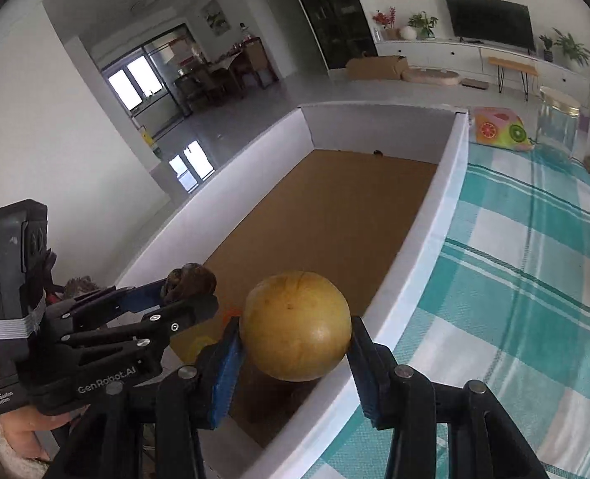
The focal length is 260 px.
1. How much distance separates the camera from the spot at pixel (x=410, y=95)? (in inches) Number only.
70.2
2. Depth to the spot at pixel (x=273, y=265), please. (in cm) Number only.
32.4
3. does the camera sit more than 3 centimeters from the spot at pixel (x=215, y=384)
yes
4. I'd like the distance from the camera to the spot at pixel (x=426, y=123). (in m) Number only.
0.309
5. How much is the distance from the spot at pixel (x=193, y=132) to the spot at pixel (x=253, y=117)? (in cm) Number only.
114.1
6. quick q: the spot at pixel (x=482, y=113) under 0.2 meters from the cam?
no
